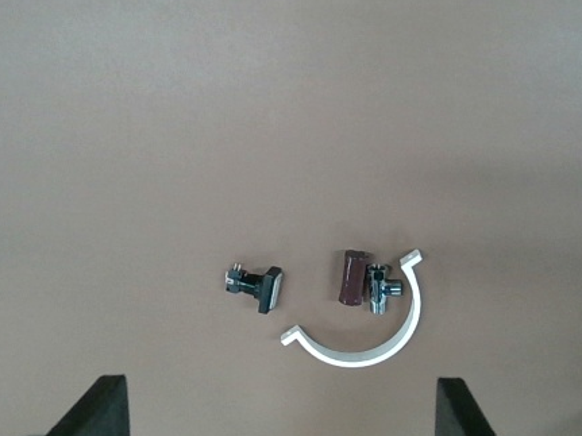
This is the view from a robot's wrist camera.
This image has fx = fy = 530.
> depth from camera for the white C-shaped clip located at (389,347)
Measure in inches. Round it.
25 in
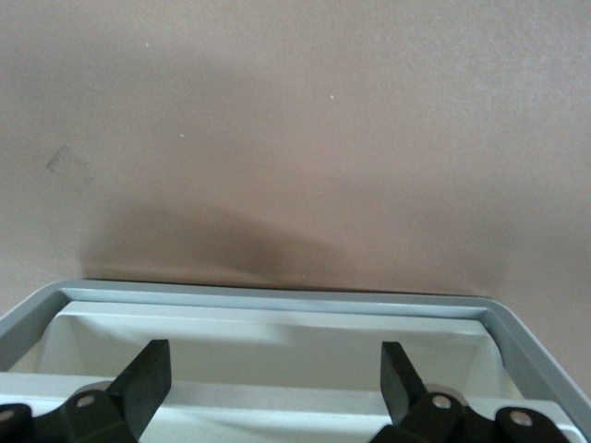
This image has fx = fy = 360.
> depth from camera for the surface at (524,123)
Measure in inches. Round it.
7 in
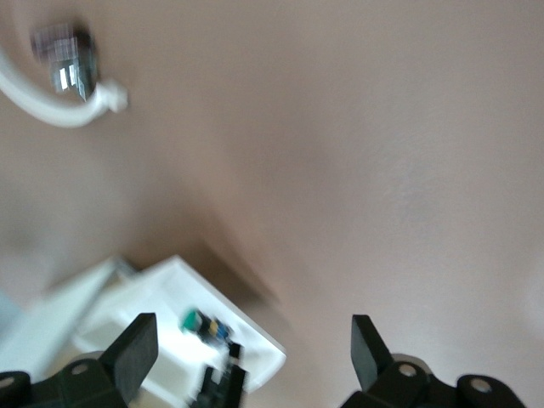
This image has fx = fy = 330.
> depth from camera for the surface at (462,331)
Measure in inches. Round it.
22 in
